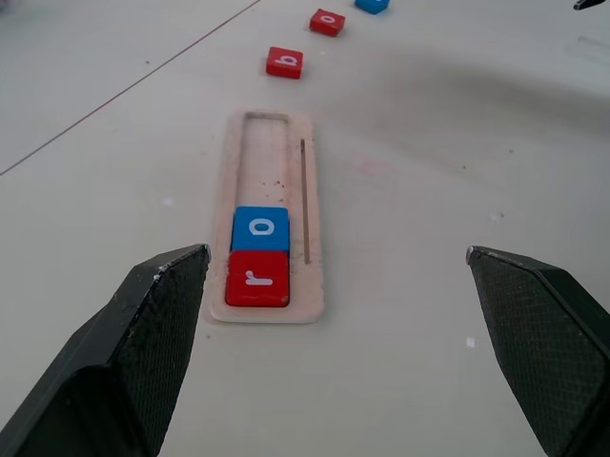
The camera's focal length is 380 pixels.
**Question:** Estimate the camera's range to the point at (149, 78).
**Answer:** 29 centimetres.

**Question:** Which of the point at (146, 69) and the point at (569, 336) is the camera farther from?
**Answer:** The point at (146, 69).

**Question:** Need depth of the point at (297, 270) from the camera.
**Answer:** 21 centimetres.

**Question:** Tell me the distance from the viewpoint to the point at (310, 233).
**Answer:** 22 centimetres.

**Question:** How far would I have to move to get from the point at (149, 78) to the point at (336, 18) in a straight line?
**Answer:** 20 centimetres.

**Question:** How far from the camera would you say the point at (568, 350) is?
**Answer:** 6 centimetres.

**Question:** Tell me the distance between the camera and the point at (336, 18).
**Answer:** 37 centimetres.

